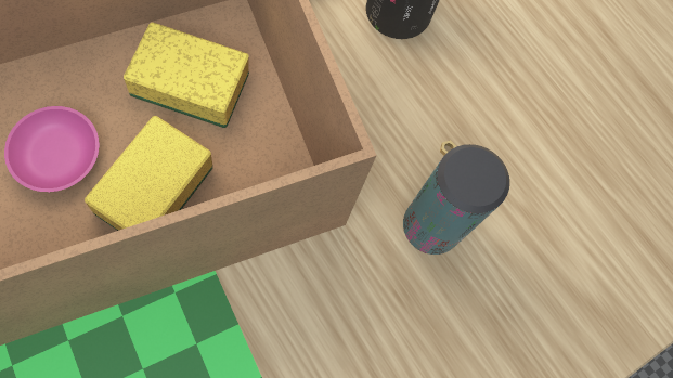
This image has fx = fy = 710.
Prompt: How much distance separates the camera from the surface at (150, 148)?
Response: 59.2 cm

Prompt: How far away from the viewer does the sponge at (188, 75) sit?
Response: 61.9 cm

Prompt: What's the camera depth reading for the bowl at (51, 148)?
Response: 61.7 cm

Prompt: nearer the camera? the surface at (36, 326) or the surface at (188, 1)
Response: the surface at (36, 326)

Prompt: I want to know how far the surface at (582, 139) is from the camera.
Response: 68.6 cm

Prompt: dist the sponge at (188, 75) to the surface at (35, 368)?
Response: 27.6 cm

